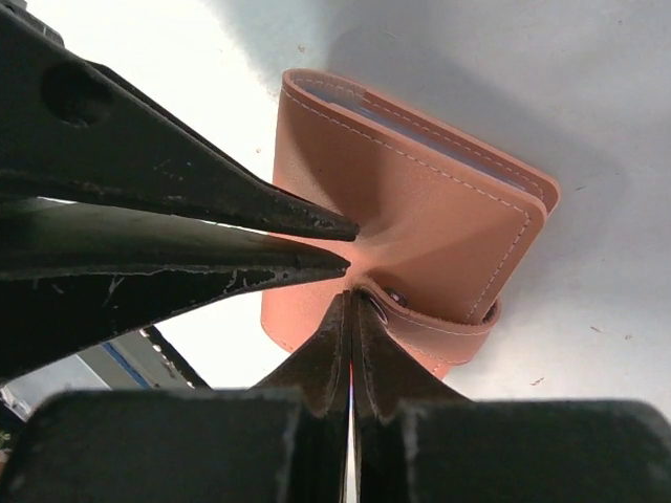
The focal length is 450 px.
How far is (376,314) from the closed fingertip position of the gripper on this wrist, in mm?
23

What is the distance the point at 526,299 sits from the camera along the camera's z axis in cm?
13.6

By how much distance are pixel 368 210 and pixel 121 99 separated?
2.74 inches

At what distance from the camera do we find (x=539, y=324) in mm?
140

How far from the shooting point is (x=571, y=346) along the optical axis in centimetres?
13.8

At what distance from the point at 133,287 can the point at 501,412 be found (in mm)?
61

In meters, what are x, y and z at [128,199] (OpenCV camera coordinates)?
(-0.031, -0.008, 0.069)

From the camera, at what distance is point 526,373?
154mm

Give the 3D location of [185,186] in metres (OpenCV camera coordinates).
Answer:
(-0.025, -0.011, 0.076)

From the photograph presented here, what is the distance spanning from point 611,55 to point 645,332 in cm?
7.8

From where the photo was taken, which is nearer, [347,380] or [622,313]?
[347,380]

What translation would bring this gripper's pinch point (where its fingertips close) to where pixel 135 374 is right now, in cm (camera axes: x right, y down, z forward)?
(-15.0, 7.3, 18.5)

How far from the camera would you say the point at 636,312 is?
0.121 metres

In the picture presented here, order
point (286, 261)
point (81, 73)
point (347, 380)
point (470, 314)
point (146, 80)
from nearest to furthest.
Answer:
point (81, 73)
point (347, 380)
point (286, 261)
point (470, 314)
point (146, 80)

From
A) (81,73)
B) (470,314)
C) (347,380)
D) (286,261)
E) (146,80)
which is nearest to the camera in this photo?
(81,73)

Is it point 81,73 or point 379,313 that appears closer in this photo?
point 81,73

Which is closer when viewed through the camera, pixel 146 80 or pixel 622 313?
pixel 622 313

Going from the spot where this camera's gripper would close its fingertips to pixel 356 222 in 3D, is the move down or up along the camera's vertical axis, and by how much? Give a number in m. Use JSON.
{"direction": "up", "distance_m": 0.025}

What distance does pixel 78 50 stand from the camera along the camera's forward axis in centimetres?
17.0

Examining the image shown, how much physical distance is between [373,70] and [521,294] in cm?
7.9

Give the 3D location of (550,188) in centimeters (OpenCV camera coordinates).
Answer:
(5.4, -1.6, 11.0)

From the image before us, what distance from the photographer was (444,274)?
0.119 meters

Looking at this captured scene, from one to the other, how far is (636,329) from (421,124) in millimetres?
85

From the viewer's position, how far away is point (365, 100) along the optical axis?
4.80 inches

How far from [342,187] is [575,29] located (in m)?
0.063

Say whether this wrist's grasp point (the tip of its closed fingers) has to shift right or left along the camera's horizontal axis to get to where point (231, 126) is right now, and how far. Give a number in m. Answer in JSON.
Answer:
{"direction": "left", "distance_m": 0.041}

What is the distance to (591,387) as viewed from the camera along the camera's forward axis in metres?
0.144
